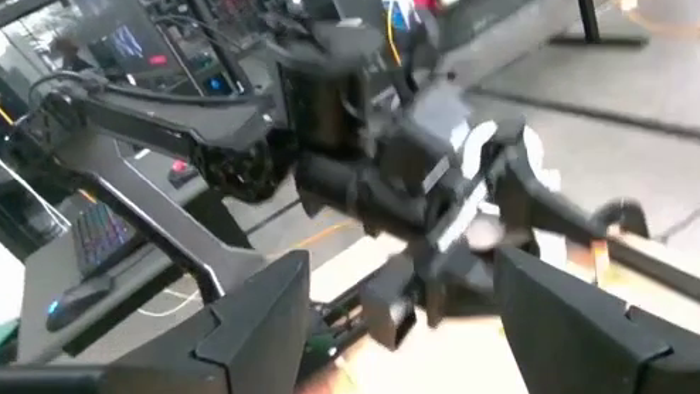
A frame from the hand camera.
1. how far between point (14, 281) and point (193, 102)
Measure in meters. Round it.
3.6 metres
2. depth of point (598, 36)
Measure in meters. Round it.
2.9 metres
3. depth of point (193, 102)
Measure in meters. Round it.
0.4 metres
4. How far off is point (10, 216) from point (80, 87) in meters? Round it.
3.5 metres
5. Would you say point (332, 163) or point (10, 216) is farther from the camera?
point (10, 216)
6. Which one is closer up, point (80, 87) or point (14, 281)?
point (80, 87)
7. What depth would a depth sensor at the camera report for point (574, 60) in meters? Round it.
2.8 metres
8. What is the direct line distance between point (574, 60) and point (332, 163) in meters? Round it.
3.0 metres
